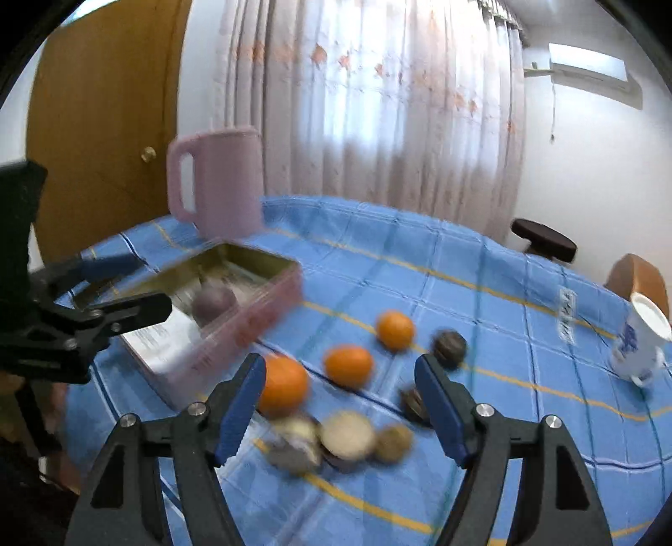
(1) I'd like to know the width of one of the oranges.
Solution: Probably around 4.1 centimeters.
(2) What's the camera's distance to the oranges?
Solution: Looks like 19.1 centimeters.
